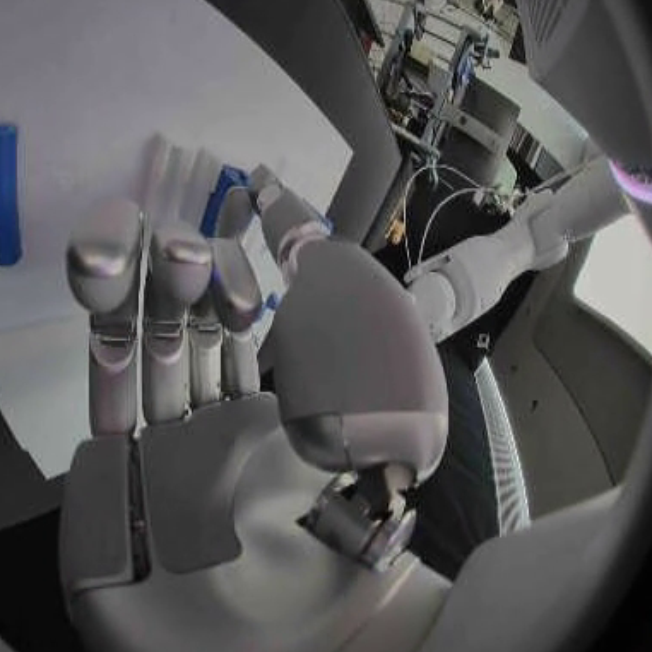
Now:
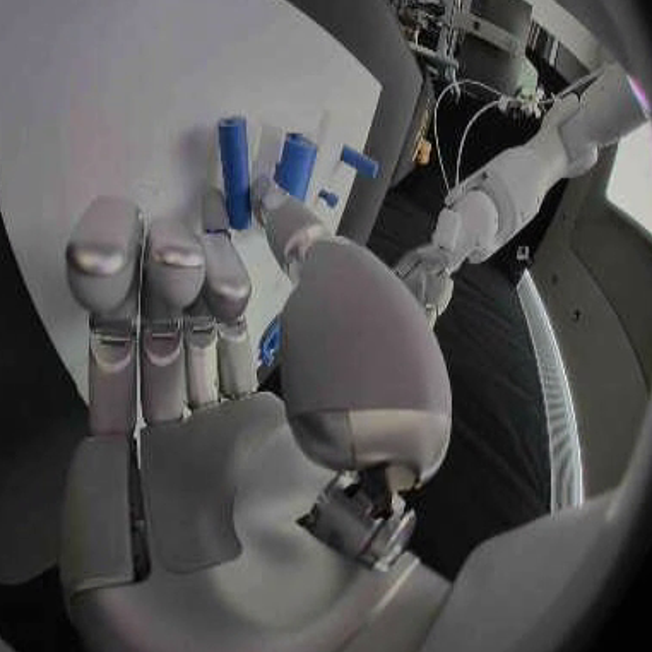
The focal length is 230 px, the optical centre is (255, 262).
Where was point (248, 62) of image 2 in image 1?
[202, 89]
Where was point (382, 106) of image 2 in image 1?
[353, 174]
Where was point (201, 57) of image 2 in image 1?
[150, 71]
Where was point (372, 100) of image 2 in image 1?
[341, 165]
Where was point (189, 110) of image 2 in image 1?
[130, 120]
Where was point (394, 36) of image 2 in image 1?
[374, 109]
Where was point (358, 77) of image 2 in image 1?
[327, 137]
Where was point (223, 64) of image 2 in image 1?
[173, 84]
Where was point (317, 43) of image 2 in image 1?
[283, 90]
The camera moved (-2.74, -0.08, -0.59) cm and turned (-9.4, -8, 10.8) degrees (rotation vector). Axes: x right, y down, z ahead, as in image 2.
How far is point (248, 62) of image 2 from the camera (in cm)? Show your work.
Same point in image 1: (202, 89)
Lens distortion: too large to triangulate
Estimated depth ≈ 11.1 cm
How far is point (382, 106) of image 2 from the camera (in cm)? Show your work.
Same point in image 1: (353, 174)
Lens distortion: too large to triangulate
Estimated depth ≈ 29.9 cm
